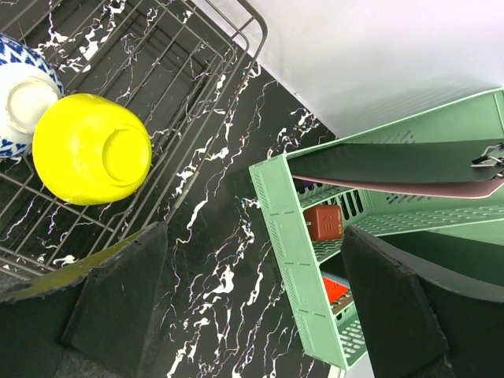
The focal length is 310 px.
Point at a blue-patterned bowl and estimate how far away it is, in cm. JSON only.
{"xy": [30, 84], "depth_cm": 26.0}
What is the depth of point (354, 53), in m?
0.459
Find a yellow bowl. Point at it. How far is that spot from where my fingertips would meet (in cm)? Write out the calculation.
Where the fingertips would meet: pixel (251, 232), depth: about 14.9 cm
Yellow bowl: pixel (91, 145), depth: about 27.0 cm
Forward = object depth - fingertip depth = 27.0 - 14.9 = 12.1 cm
Right of the fingertips: about -14.2 cm
Down from the fingertips: about -6.1 cm
Distance = sqrt(forward^2 + right^2 + down^2) = sqrt(12.1^2 + (-14.2)^2 + (-6.1)^2) = 19.6 cm
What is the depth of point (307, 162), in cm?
48.2
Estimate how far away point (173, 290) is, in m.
0.406
